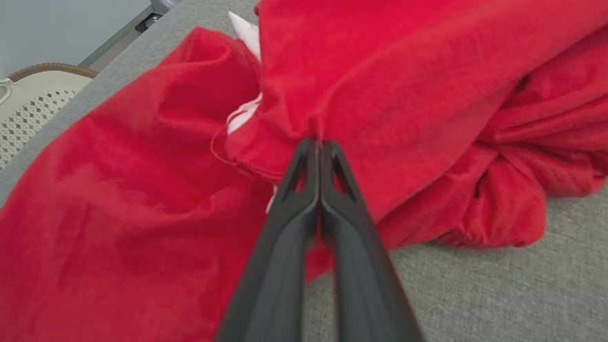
**Question:** Which one is deeper in the image, the garment at 418,34 or the spot at pixel 560,211?
(a) the spot at pixel 560,211
(b) the garment at 418,34
**Answer:** (a) the spot at pixel 560,211

**Question:** Is the separation between the spot at pixel 119,141 and the camera under 340 mm?
(a) No
(b) Yes
**Answer:** (b) Yes

**Question:** What's the camera depth reading for the spot at pixel 580,252?
(a) 77 mm
(b) 146 mm
**Answer:** (b) 146 mm

**Question:** In terms of distance from the camera, does the spot at pixel 553,188 exceed the spot at pixel 331,54?
(a) No
(b) Yes
**Answer:** (b) Yes

**Question:** Estimate the distance from the camera to the spot at pixel 171,268.
(a) 192 mm
(b) 276 mm
(c) 396 mm
(d) 134 mm
**Answer:** (d) 134 mm

**Question:** Is the spot at pixel 137,200 less than 200 mm out from the lens?
(a) Yes
(b) No
**Answer:** (a) Yes

